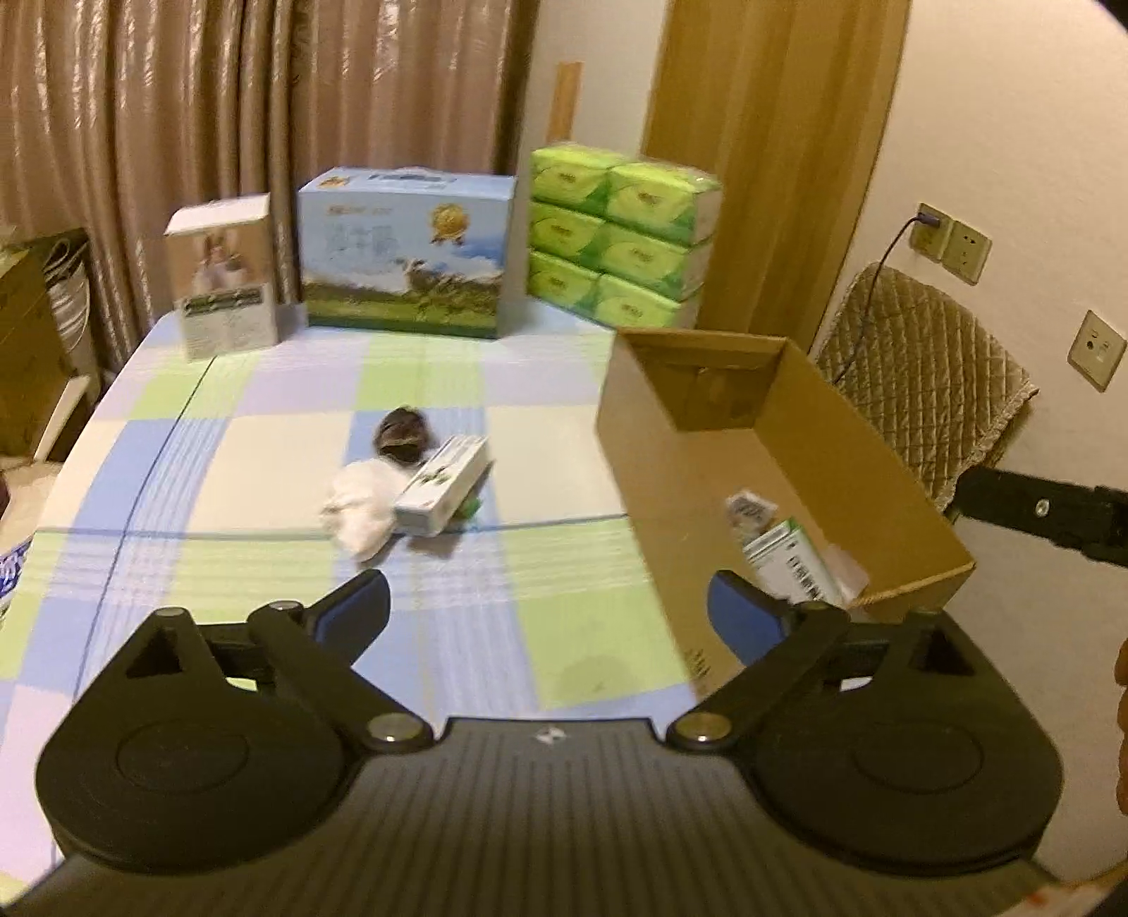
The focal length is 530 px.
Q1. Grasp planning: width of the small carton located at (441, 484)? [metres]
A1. 0.046 metres

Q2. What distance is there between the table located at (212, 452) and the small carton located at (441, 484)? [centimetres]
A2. 26.5 centimetres

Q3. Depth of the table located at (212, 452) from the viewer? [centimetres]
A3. 46.1 centimetres

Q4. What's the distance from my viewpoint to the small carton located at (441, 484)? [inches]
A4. 16.4 inches

